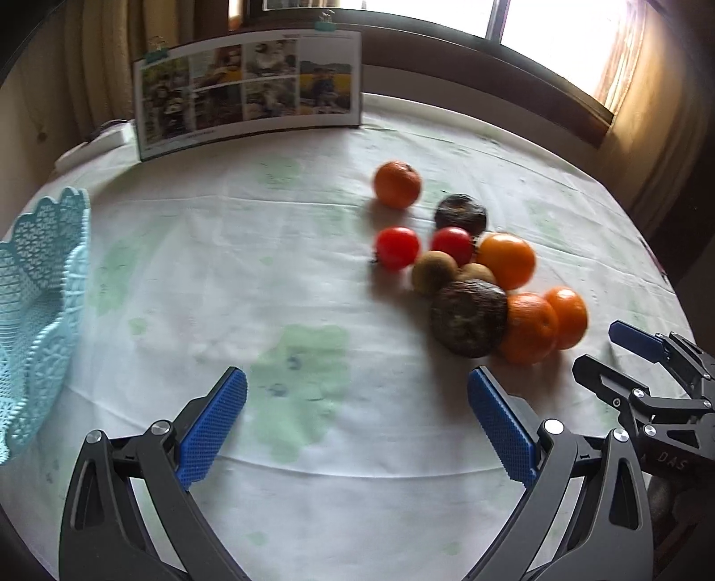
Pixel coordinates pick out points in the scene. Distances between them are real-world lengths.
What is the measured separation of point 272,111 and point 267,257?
22.9cm

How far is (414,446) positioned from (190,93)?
393 mm

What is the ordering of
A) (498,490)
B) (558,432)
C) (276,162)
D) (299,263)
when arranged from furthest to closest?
1. (276,162)
2. (299,263)
3. (498,490)
4. (558,432)

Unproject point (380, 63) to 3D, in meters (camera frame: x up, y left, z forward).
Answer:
(0.574, -0.065, 0.510)

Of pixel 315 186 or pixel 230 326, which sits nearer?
pixel 230 326

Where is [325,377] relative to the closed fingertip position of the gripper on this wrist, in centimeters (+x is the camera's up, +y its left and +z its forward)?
(-0.4, 1.3, -0.8)

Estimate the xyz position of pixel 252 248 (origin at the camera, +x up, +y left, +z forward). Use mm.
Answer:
(28, 66, 166)

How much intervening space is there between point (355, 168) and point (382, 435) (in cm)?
22.3

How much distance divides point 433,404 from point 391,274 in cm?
8.0

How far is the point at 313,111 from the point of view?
0.286 meters

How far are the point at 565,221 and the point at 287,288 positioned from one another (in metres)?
0.322

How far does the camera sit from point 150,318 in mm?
126

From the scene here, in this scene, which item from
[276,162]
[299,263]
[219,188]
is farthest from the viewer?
[276,162]

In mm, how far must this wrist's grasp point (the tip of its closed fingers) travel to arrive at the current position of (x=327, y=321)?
26

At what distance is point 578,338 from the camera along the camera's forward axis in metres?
0.126

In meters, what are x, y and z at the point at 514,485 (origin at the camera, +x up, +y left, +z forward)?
(-0.096, -0.080, 0.094)

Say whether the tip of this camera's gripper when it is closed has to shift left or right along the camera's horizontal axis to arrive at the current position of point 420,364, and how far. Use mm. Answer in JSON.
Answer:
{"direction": "right", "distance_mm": 33}

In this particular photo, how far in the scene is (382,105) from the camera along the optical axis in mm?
356

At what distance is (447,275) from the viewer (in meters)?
0.148

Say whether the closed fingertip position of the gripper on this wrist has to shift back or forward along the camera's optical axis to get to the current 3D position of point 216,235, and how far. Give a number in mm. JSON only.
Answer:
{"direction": "forward", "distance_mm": 39}

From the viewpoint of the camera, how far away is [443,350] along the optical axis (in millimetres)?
138

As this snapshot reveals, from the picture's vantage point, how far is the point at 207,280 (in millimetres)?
147

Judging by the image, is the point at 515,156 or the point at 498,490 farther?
the point at 515,156

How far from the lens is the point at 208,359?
0.390 ft

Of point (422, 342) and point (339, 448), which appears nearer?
point (339, 448)

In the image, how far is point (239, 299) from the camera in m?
0.142
